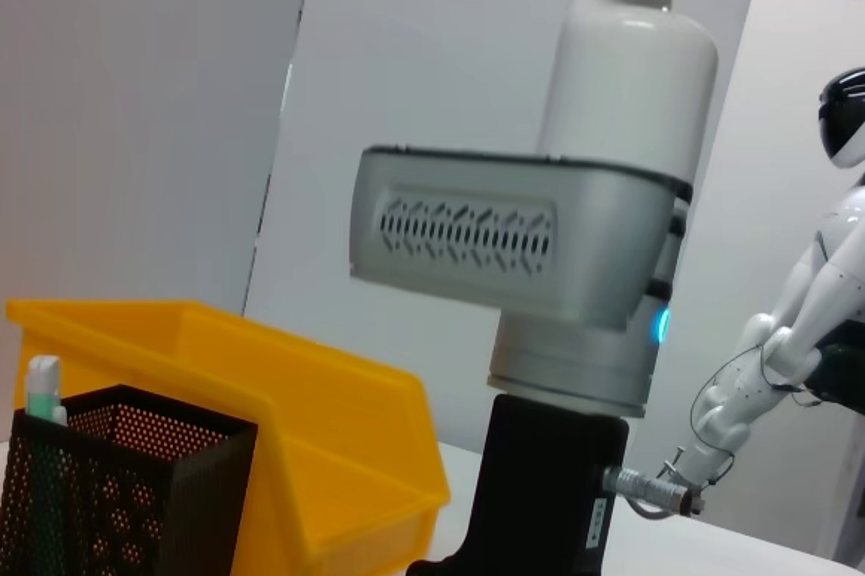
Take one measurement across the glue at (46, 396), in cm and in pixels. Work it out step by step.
Real size ~ 2.5 cm
Edges: (46, 355), (46, 420)
Size in the image = 420 - 355 = 65 px
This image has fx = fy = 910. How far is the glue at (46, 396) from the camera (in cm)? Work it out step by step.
Depth = focal length * real size / size in the image = 910 * 2.5 / 65 = 35.0 cm
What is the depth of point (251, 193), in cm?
86.2
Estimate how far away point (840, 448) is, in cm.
237.2
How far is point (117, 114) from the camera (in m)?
0.644
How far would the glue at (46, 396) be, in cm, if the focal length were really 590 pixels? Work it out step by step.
Depth = focal length * real size / size in the image = 590 * 2.5 / 65 = 22.7 cm
